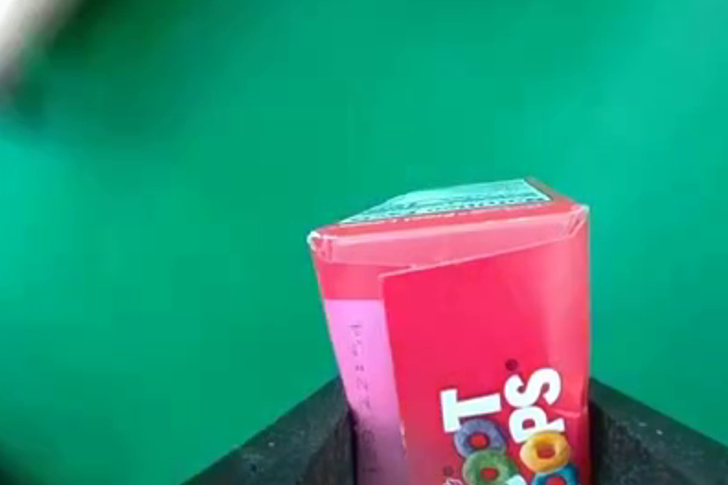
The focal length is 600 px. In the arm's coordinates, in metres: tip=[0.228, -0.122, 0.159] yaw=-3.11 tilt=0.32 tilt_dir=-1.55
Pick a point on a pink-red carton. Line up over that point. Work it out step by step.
Pink-red carton: at (453, 401)
Spot straight below the gripper: (466, 400)
Offset right in the image ≈ -0.004 m
Offset up in the image ≈ 0.005 m
Image right, in the arm's axes = (cos(yaw), sin(yaw)) = (cos(-3.11), sin(-3.11)) = (-1.000, -0.032)
Image up, in the arm's axes = (-sin(yaw), cos(yaw)) = (0.032, -1.000)
Move = offset right × image right + offset up × image up = -0.004 × (-1.000, -0.032) + 0.005 × (0.032, -1.000) = (0.004, -0.005) m
Target = tip + move = (0.228, -0.122) + (0.004, -0.005) = (0.232, -0.127) m
Distance to move = √(0.004² + (-0.005)²) = 0.006 m
Lined up to begin with (within 0.02 m)? 0.006 < 0.02, so yes
